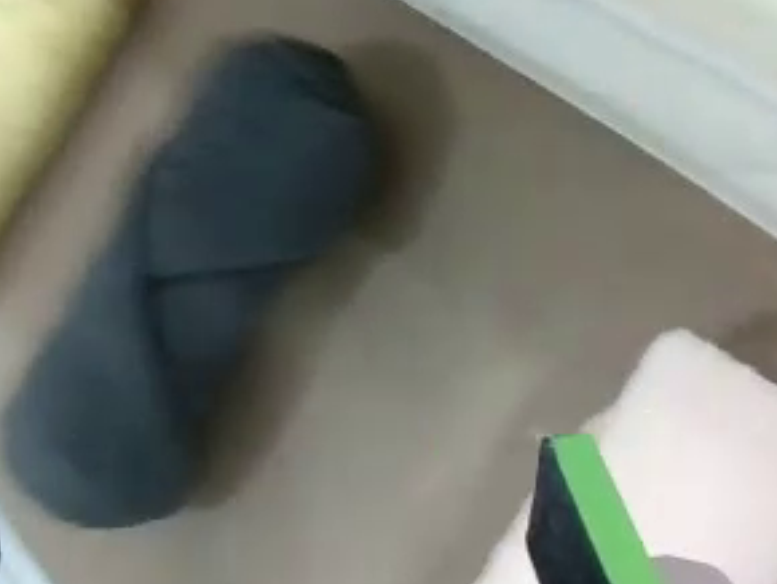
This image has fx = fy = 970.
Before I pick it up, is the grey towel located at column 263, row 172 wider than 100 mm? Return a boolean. False
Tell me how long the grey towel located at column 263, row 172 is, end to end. 208 mm
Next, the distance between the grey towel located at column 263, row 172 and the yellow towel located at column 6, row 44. 166 mm
